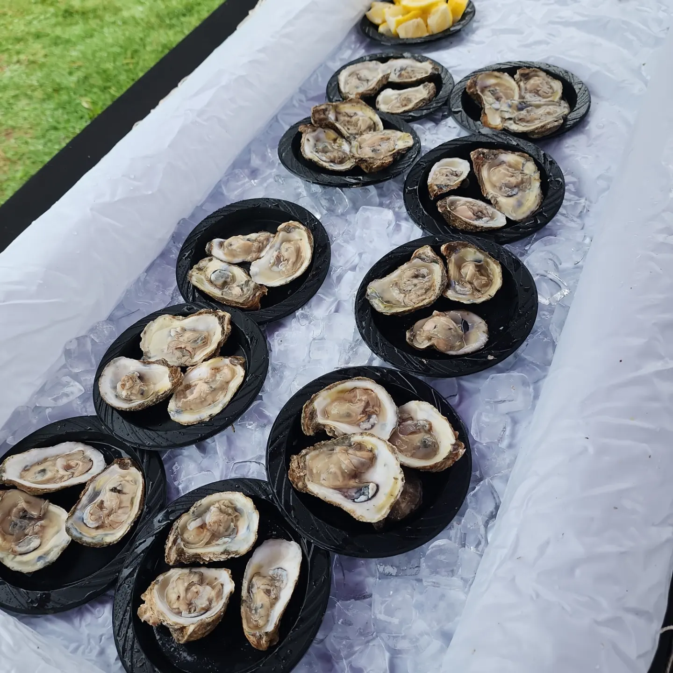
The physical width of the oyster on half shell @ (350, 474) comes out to 6.4cm.
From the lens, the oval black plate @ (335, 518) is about 71.3cm away.
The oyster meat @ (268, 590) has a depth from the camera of 68.7cm.
